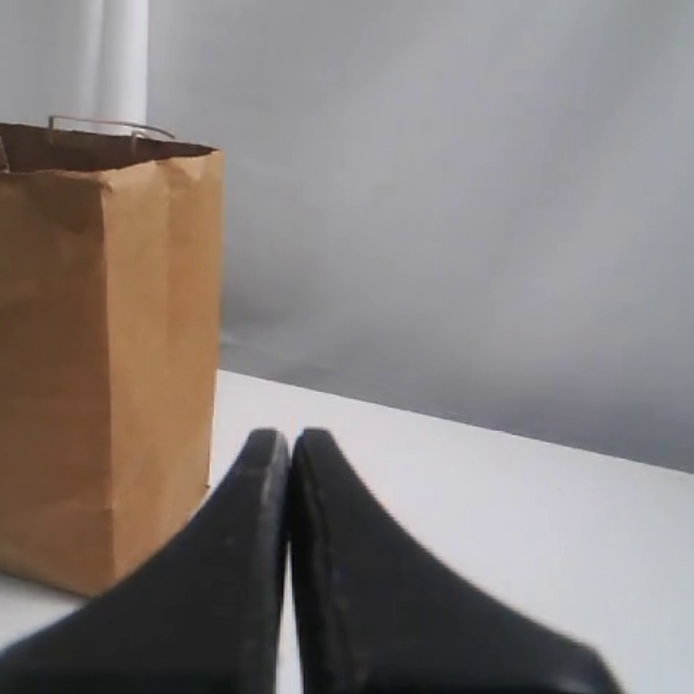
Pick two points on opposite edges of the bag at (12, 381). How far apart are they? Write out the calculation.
True span ≈ 31.7 cm
Edge pixels: (4, 569), (23, 124)
Span in pixels = √((23 - 4)² + (569 - 124)²) = 445 px
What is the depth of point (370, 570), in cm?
7.3
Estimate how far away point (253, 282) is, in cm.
91.8
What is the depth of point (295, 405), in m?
0.750
